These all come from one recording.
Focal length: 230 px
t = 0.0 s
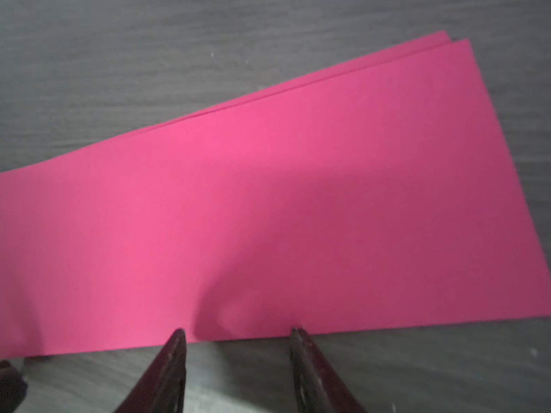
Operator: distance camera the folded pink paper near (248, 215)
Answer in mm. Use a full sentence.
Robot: The z-distance from the camera to the folded pink paper near (248, 215) is 102 mm.
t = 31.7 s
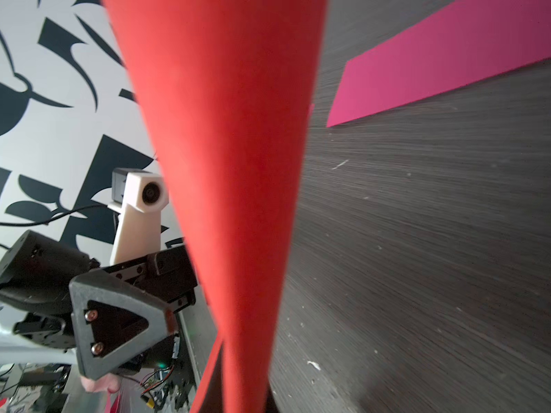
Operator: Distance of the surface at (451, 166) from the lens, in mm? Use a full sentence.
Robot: Along the camera's viewing axis, the surface at (451, 166) is 214 mm out.
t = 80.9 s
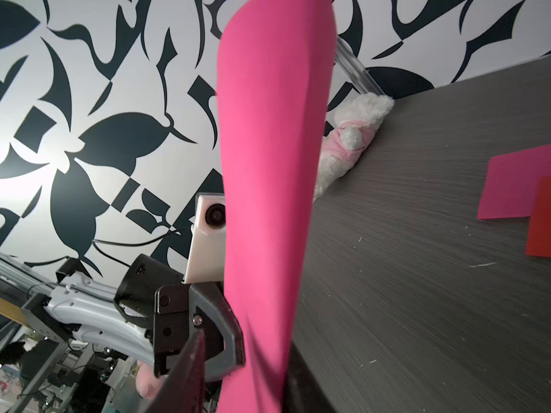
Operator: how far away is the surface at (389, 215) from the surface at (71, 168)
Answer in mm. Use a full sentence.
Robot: The 3D distance between the surface at (71, 168) and the surface at (389, 215) comes to 769 mm.
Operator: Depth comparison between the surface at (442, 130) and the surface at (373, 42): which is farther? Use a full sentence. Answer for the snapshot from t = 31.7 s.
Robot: Checking the surface at (442, 130) against the surface at (373, 42), the farther from the camera turns out to be the surface at (373, 42).
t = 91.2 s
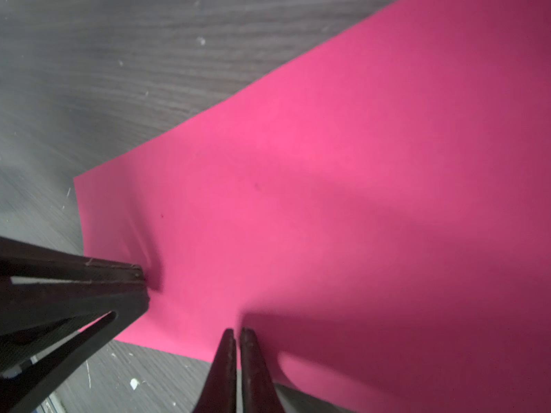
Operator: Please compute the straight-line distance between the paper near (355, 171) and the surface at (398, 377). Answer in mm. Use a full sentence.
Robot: The Euclidean distance from the paper near (355, 171) to the surface at (398, 377) measures 59 mm.
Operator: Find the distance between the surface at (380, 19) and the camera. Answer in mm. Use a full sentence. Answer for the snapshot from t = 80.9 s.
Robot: The distance between the camera and the surface at (380, 19) comes out to 556 mm.
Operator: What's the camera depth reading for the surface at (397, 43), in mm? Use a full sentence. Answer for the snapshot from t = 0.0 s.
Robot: The distance from the camera to the surface at (397, 43) is 112 mm.
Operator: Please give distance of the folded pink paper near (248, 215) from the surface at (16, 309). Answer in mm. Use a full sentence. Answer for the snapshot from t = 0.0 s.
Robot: A straight line from the folded pink paper near (248, 215) to the surface at (16, 309) would be 139 mm long.
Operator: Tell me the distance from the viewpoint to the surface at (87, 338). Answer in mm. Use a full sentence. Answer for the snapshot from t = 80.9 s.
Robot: The photo places the surface at (87, 338) at a depth of 342 mm.
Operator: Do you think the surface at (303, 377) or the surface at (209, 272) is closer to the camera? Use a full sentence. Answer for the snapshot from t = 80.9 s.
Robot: Looking at the surface at (303, 377) and the surface at (209, 272), the camera sits closer to the surface at (303, 377).
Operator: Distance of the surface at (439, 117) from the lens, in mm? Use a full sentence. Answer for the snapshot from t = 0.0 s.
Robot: From where the picture was taken, the surface at (439, 117) is about 100 mm away.
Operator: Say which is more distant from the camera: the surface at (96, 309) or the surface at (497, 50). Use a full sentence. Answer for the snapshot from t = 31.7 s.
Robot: Between the surface at (497, 50) and the surface at (96, 309), the one that lies farther from the camera is the surface at (497, 50).
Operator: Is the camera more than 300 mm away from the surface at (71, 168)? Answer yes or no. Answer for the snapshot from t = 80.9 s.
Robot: Yes
